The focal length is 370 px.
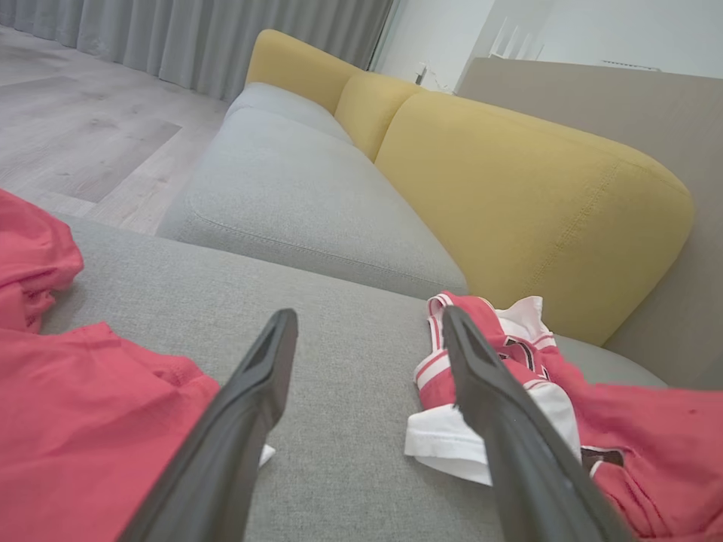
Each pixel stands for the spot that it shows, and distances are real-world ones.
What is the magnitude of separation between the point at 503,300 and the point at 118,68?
135.66 inches

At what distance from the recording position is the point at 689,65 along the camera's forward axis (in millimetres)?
1058

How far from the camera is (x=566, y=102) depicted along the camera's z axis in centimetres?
112.2

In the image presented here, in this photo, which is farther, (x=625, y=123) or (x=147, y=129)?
(x=147, y=129)

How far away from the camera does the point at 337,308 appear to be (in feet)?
1.22

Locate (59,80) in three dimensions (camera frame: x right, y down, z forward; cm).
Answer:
(-165.3, -104.9, 200.7)

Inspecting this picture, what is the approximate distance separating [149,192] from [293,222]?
926 millimetres

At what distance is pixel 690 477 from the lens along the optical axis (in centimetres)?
20.9

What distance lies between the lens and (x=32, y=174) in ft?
3.56

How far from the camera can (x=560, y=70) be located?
117.3 cm

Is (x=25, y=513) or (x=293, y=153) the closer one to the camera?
(x=25, y=513)

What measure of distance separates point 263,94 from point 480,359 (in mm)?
2103

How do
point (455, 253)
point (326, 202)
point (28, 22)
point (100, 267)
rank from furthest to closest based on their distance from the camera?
point (28, 22), point (455, 253), point (326, 202), point (100, 267)

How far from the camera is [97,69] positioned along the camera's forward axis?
2563 mm

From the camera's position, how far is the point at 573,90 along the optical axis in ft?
3.63

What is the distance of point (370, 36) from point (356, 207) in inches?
129.30

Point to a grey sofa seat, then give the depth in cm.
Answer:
(291, 189), 68.6 cm

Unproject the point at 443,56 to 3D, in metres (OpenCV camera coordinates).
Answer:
(0.437, -1.146, 1.991)
